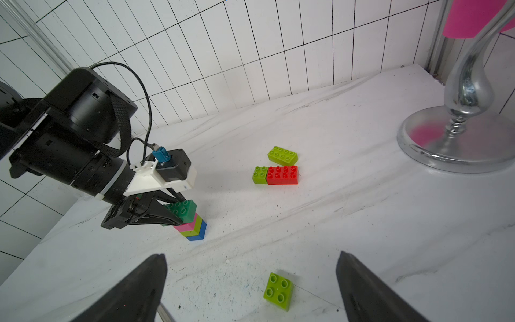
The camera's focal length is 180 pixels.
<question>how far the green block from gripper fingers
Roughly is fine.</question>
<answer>0.27 m</answer>
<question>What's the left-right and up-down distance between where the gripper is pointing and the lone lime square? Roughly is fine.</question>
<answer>0.04 m right, 0.17 m down</answer>
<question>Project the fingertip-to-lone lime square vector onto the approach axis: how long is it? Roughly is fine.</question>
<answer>0.08 m</answer>
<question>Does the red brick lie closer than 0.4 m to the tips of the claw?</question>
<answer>yes</answer>
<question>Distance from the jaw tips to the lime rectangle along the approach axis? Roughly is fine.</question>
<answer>0.32 m</answer>
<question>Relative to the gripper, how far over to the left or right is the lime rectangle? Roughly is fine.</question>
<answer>0.07 m right</answer>
